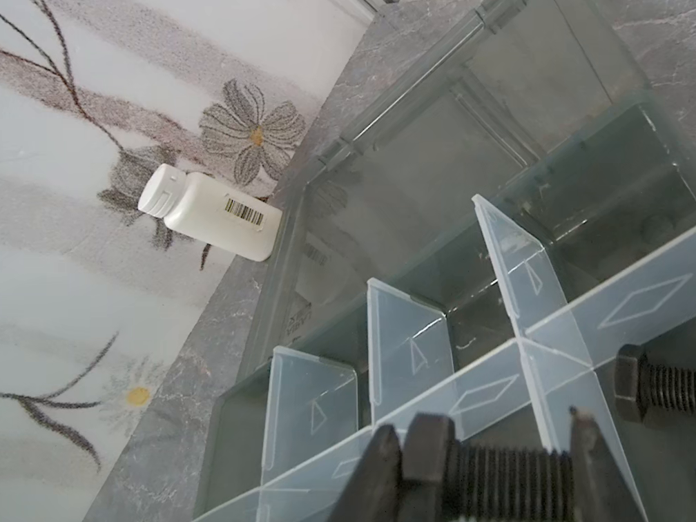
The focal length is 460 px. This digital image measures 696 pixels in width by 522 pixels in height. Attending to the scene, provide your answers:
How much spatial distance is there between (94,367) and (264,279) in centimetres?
22.2

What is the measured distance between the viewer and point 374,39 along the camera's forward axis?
19.34 inches

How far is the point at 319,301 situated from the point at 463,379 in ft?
0.627

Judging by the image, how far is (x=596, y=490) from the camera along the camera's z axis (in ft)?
0.235

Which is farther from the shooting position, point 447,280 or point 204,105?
point 204,105

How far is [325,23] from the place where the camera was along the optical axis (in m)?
0.538

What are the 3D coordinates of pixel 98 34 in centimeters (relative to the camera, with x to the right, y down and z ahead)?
(-21.7, -19.6, 48.0)

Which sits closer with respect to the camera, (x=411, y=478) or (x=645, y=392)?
(x=411, y=478)

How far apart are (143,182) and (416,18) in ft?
1.031

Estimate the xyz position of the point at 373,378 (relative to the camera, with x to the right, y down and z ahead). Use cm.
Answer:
(1.3, 4.4, 20.5)

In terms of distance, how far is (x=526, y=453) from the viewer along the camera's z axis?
88 millimetres

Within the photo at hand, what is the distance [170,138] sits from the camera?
0.533 m

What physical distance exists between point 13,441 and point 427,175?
19.08 inches

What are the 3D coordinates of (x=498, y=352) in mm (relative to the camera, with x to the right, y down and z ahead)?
(50, 29, 154)

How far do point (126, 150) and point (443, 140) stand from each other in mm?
342

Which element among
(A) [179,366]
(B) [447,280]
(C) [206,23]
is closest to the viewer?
(B) [447,280]

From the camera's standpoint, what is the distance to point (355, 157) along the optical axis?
1.341 feet

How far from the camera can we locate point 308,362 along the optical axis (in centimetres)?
28.4

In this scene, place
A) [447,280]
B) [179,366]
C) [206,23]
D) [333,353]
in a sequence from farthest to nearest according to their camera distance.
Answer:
[179,366] > [206,23] > [333,353] > [447,280]

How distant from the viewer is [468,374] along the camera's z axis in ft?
0.544

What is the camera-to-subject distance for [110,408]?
0.604 m

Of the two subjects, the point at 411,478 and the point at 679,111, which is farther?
the point at 679,111

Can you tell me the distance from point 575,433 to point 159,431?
0.493 meters
